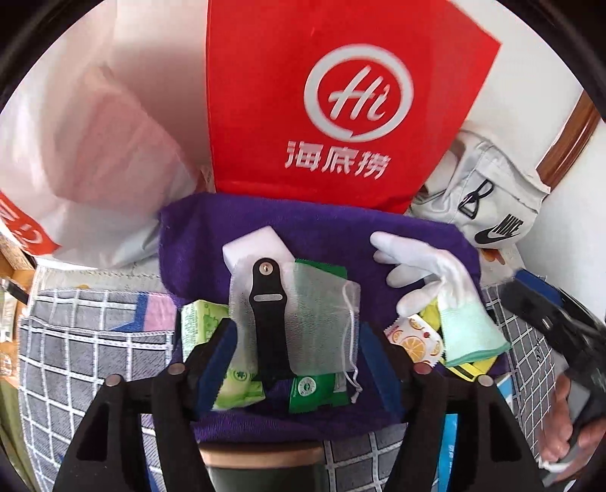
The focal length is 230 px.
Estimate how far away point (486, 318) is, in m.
0.163
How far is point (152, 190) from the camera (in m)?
0.156
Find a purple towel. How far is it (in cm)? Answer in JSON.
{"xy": [333, 234], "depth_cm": 24.4}
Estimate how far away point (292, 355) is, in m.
0.161
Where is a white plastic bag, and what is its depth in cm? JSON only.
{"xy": [106, 181], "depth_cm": 10.8}
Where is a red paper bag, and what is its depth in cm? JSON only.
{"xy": [335, 101], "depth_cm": 14.0}
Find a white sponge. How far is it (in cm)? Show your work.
Location: (261, 243)
Edges: (223, 254), (283, 243)
Size in the image = √((283 - 223)² + (254 - 243)²) = 61 px
Physical size ≈ 5.3 cm
Depth = focal length × physical size / size in the image = 230 × 5.3 / 61 = 20.0 cm
